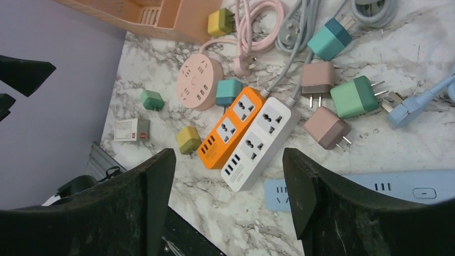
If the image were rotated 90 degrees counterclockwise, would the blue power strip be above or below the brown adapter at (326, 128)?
Above.

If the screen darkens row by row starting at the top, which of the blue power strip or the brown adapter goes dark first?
The brown adapter.

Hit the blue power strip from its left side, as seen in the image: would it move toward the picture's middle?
No.

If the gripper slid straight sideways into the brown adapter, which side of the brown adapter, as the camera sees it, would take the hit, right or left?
Left.

